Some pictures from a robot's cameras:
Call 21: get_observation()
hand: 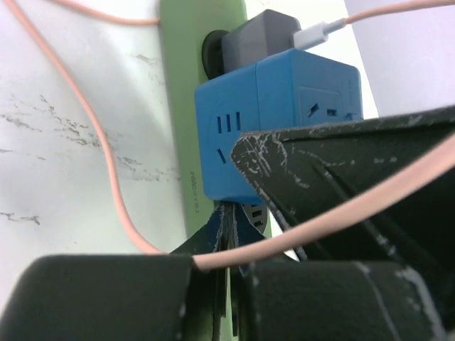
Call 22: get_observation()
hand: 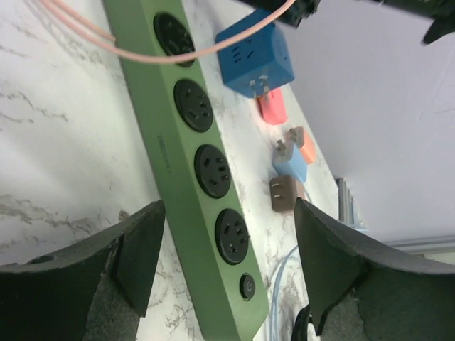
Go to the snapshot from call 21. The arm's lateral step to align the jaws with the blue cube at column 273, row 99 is 17 mm right.
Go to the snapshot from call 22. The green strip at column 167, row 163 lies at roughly 173 mm from the camera.
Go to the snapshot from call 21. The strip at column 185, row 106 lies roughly 60 mm from the fingertips.
